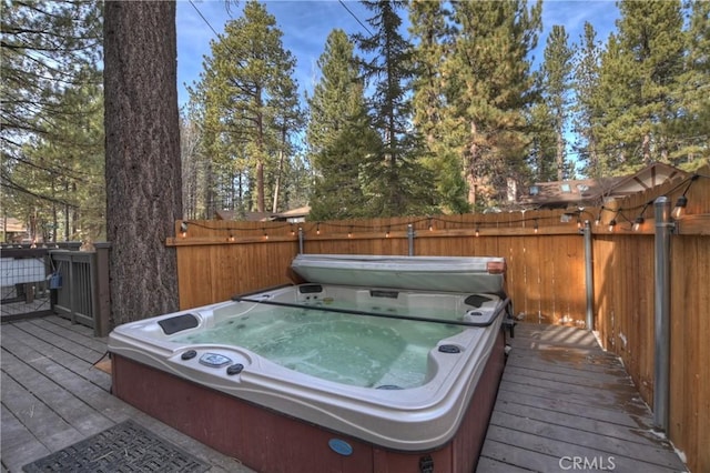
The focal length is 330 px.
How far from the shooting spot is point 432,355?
1.75m

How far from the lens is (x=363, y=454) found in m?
1.19

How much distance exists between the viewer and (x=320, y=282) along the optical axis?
14.3 ft

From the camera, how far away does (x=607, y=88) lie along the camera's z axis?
10070mm

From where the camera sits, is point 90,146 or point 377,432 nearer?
point 377,432

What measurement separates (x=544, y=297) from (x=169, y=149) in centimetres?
432

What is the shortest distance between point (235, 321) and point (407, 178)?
17.0ft

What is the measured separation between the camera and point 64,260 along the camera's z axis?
13.0ft

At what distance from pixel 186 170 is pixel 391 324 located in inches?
631

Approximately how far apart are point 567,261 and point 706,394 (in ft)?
8.85

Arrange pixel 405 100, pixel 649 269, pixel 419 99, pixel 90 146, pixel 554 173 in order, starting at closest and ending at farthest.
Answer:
pixel 649 269
pixel 90 146
pixel 405 100
pixel 419 99
pixel 554 173

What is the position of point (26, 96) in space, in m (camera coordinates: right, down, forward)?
(-5.38, -2.29, 5.36)

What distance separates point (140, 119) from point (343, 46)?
35.6 feet

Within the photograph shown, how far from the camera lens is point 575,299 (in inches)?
145

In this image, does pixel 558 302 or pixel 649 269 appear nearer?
pixel 649 269

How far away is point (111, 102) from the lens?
9.57 ft

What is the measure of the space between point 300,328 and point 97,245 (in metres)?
2.10

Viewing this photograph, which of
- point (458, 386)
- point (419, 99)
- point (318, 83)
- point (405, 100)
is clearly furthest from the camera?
point (318, 83)

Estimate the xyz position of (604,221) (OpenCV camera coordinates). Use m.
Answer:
(2.25, -0.14, 2.96)

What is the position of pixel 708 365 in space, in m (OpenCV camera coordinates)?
(1.34, 0.49, 1.24)

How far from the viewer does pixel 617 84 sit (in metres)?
9.84

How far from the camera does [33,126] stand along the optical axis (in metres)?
5.53

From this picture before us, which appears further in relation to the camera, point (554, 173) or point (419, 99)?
point (554, 173)
